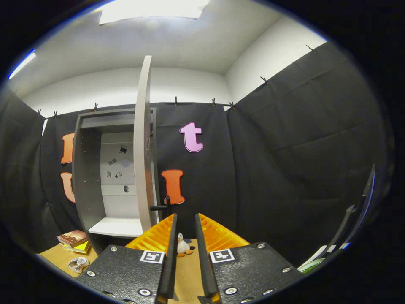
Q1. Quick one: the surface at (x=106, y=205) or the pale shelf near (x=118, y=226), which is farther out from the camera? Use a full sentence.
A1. Between the pale shelf near (x=118, y=226) and the surface at (x=106, y=205), the more distant from the lens is the surface at (x=106, y=205).

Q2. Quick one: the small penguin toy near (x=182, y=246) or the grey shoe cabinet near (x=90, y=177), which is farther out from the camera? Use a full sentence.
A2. Between the grey shoe cabinet near (x=90, y=177) and the small penguin toy near (x=182, y=246), the more distant from the lens is the small penguin toy.

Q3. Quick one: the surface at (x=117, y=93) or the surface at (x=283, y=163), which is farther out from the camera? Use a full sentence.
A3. Between the surface at (x=283, y=163) and the surface at (x=117, y=93), the more distant from the lens is the surface at (x=117, y=93).

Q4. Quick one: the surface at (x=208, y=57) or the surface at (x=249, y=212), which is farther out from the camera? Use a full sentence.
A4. Between the surface at (x=249, y=212) and the surface at (x=208, y=57), the more distant from the lens is the surface at (x=208, y=57).

